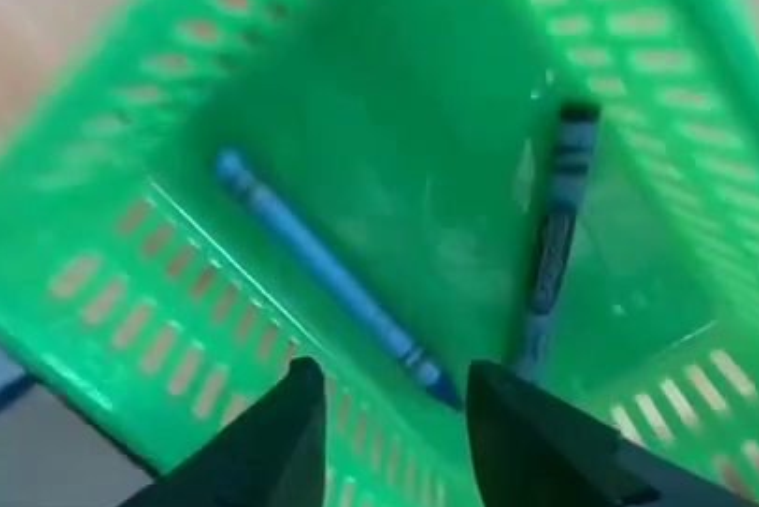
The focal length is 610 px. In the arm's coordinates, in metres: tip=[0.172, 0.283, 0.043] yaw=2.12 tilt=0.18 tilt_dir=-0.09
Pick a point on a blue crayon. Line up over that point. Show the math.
Blue crayon: at (337, 292)
Where the gripper would land: (412, 259)
Gap right in the picture ≈ -0.018 m
Gap up in the picture ≈ -0.009 m
Picture right, in the arm's axes = (cos(yaw), sin(yaw)) = (cos(2.12), sin(2.12)) = (-0.522, 0.853)
Picture up, in the arm's axes = (-sin(yaw), cos(yaw)) = (-0.853, -0.522)
Move = gap right * picture right + gap up * picture up = -0.018 * (-0.522, 0.853) + (-0.009) * (-0.853, -0.522) = (0.017, -0.011) m
Goal = tip + move = (0.172, 0.283) + (0.017, -0.011) = (0.189, 0.272) m
Length of the move = sqrt(0.017^2 + (-0.011)^2) = 0.02025 m
Lined up before moving (within 0.02 m)? 0.02025 >= 0.02, so no
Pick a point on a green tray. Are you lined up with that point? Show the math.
Green tray: at (300, 171)
Where the gripper would land: (412, 259)
Gap right in the picture ≈ -0.028 m
Gap up in the picture ≈ 0.022 m
Picture right, in the arm's axes = (cos(yaw), sin(yaw)) = (cos(2.12), sin(2.12)) = (-0.522, 0.853)
Picture up, in the arm's axes = (-sin(yaw), cos(yaw)) = (-0.853, -0.522)
Move = gap right * picture right + gap up * picture up = -0.028 * (-0.522, 0.853) + 0.022 * (-0.853, -0.522) = (-0.004, -0.035) m
Goal = tip + move = (0.172, 0.283) + (-0.004, -0.035) = (0.168, 0.248) m
Length of the move = sqrt((-0.004)^2 + (-0.035)^2) = 0.035 m
Lined up (within 0.02 m)? 0.035 >= 0.02, so no
